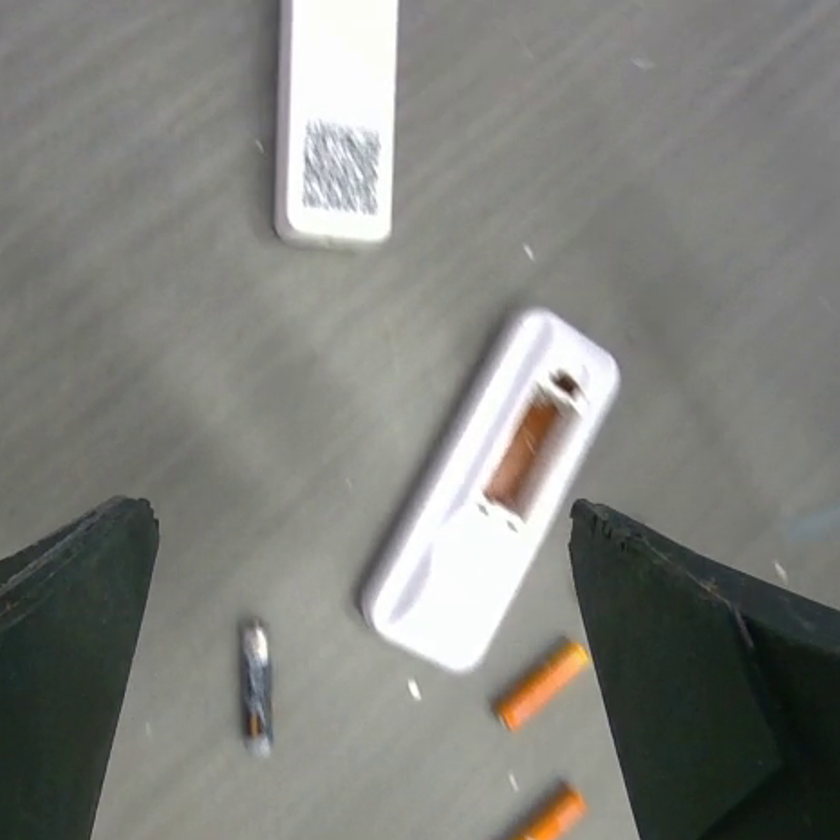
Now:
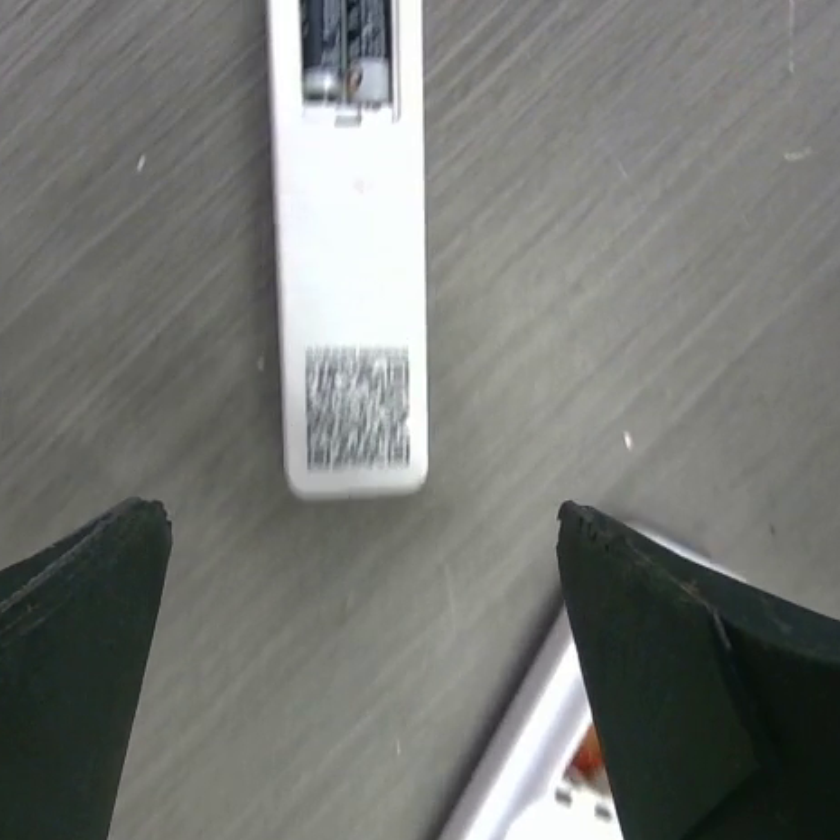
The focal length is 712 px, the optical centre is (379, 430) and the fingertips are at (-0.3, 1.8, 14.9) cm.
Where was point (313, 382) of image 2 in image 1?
[310, 141]
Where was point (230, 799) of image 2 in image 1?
[207, 516]
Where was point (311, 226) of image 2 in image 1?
[313, 26]
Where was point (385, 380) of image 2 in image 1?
[362, 150]
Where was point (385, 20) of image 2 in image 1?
out of view
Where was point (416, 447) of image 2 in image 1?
[382, 206]
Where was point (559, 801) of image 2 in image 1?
[479, 510]
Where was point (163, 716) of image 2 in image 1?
[157, 433]
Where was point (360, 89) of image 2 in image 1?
out of view
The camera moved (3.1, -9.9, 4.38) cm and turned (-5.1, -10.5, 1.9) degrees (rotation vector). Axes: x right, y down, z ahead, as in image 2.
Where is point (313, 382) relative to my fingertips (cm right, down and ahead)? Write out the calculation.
Match in image 1: (310, 141)
Lens distortion: small
With the camera's turn undone = (310, 141) rotated by (5.1, 10.5, -1.9) degrees = (430, 65)
Parallax in y = 65 - 382 = -317 px
Pixels from centre = 65 - 430 = -365 px
Depth = (focal length * move down - pixels from centre * move ahead) / parallax = (712 * (-9.9) - (-365) * 4.38) / (-317) = (-7048.8 - (-1598.7)) / (-317) = -5450.1 / (-317) = 17.2 cm
Right of the camera = (x - centre x) * depth / focal length = (313 - 379) * 17.2 / 712 = -1.6 cm
Down from the camera = (y - centre y) * depth / focal length = (382 - 430) * 17.2 / 712 = -1.2 cm
From the fingertips = (right, down, depth) - fingertips = (-1.6, -1.2, 17.2) - (-0.3, 1.8, 14.9) = (-1.3, -3.0, 2.3) cm
Between the fingers? no
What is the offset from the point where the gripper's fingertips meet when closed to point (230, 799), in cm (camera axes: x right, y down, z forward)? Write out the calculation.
Match in image 1: (207, 516)
Lens distortion: small
With the camera's turn undone = (207, 516) rotated by (5.1, 10.5, -1.9) degrees = (343, 454)
Parallax in y = 454 - 799 = -345 px
Pixels from centre = 454 - 430 = 24 px
Depth = (focal length * move down - pixels from centre * move ahead) / parallax = (712 * (-9.9) - 24 * 4.38) / (-345) = (-7048.8 - 105.12) / (-345) = -7153.92 / (-345) = 20.7 cm
Right of the camera = (x - centre x) * depth / focal length = (230 - 379) * 20.7 / 712 = -4.3 cm
Down from the camera = (y - centre y) * depth / focal length = (799 - 430) * 20.7 / 712 = 10.7 cm
From the fingertips = (right, down, depth) - fingertips = (-4.3, 10.7, 20.7) - (-0.3, 1.8, 14.9) = (-4.0, 8.9, 5.8) cm
Between the fingers? no
